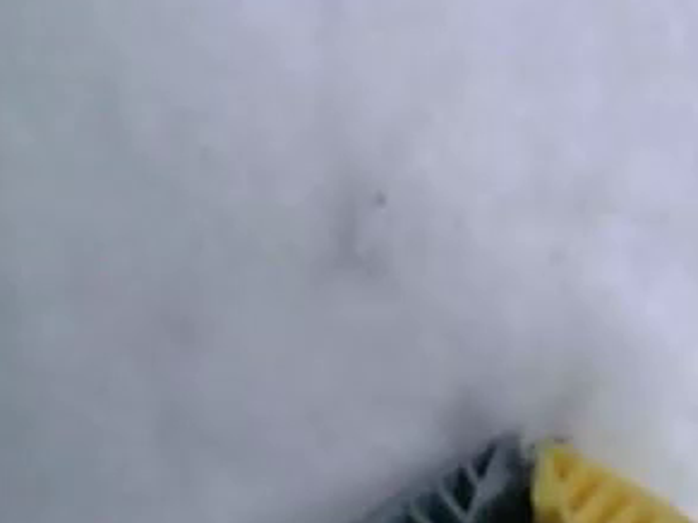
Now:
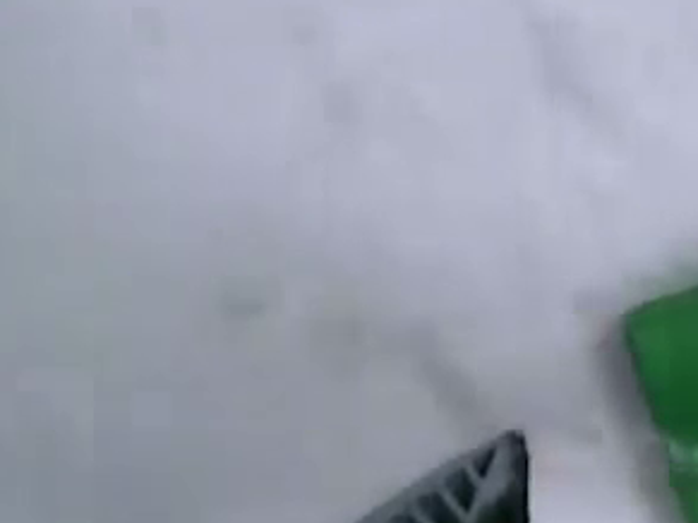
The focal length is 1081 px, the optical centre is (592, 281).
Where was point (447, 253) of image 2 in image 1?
out of view
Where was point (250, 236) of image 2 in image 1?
out of view
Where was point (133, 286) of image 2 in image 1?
out of view
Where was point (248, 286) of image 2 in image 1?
out of view
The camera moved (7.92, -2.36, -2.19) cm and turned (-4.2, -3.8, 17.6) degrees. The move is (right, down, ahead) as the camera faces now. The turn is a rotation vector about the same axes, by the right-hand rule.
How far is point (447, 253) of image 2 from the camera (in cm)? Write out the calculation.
Same point in image 1: out of view, so can't triangulate
Depth: about 13.3 cm
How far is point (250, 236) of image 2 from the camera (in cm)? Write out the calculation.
Same point in image 1: out of view, so can't triangulate
Depth: about 13.3 cm
